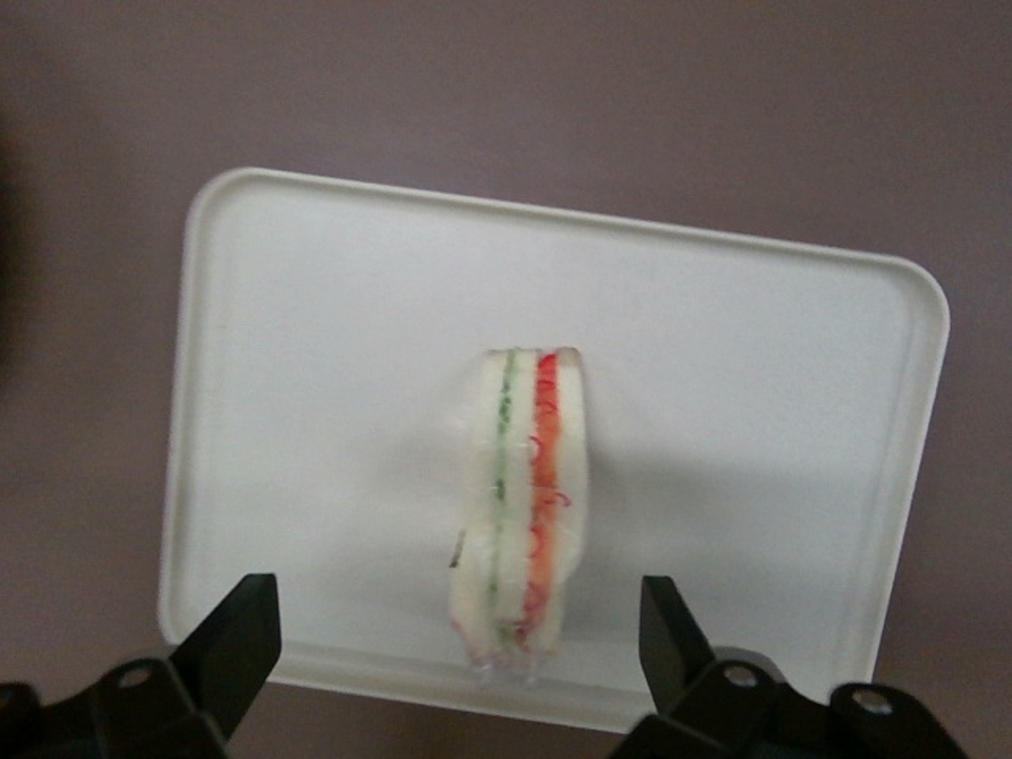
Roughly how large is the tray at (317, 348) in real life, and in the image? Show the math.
Actual size ≈ 38.3 cm
Edge pixels: (172, 411), (908, 516)
Apparent size = sqrt((908 - 172)^2 + (516 - 411)^2) = 743 px
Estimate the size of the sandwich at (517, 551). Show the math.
Actual size ≈ 14.7 cm
Edge pixels: (502, 667), (545, 350)
Apparent size = sqrt((545 - 502)^2 + (667 - 350)^2) = 320 px
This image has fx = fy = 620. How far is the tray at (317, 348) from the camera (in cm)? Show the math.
Distance = focal length * actual size / apparent size = 620 * 38.3 / 743 = 32.0 cm
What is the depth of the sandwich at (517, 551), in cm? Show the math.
Distance = focal length * actual size / apparent size = 620 * 14.7 / 320 = 28.5 cm
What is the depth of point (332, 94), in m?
0.30
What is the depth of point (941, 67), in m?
0.29
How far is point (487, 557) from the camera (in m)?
0.27
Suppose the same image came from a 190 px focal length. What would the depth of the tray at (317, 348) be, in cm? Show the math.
Distance = focal length * actual size / apparent size = 190 * 38.3 / 743 = 9.8 cm
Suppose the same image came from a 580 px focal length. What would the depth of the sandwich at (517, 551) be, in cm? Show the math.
Distance = focal length * actual size / apparent size = 580 * 14.7 / 320 = 26.6 cm
